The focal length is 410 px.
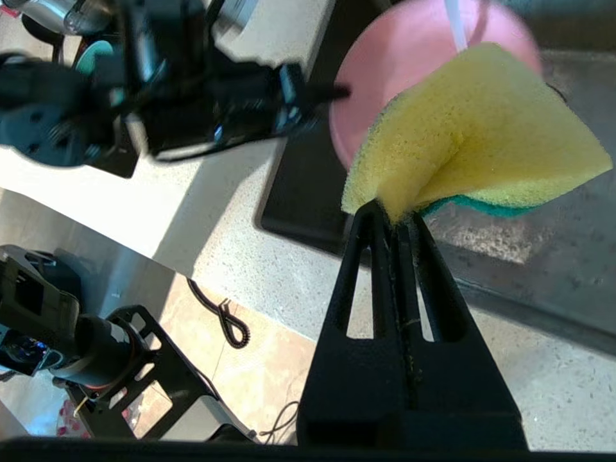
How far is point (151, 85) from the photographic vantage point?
1.057ft

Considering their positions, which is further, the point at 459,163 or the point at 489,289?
the point at 489,289

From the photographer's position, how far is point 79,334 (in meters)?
0.562

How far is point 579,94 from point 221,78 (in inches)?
20.54

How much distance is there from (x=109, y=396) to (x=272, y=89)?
1.639ft

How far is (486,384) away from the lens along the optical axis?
71 mm

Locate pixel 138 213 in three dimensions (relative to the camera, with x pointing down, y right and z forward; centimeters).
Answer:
(-2.8, -27.3, 70.2)

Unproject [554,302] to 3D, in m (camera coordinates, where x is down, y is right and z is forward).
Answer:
(0.097, 0.333, 0.529)

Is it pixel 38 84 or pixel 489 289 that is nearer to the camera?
pixel 38 84

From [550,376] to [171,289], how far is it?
5.984 ft

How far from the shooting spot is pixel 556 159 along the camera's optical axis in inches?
4.59

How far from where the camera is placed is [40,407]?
2.289 m

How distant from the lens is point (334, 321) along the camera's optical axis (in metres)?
0.087

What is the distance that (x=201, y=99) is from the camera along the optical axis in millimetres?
337

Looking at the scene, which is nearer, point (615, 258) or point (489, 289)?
point (615, 258)

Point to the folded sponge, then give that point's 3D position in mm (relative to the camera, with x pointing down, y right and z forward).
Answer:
[476,134], at (-29, 50, 119)

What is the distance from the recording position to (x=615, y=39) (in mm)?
515

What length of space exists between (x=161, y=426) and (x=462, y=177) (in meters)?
0.577
